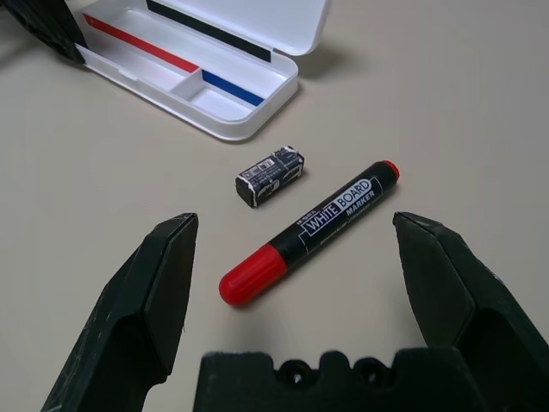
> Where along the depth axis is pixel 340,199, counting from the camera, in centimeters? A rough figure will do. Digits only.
19
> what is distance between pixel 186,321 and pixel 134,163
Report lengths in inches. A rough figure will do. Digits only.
4
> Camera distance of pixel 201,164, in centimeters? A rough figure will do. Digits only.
21
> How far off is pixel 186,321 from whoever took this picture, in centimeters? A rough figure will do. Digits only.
16
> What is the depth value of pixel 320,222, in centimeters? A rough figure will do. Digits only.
18
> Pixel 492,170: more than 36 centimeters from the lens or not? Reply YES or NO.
NO
